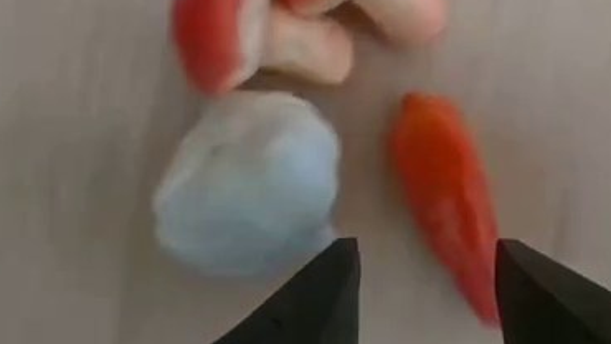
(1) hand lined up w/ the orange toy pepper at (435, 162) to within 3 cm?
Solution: Yes
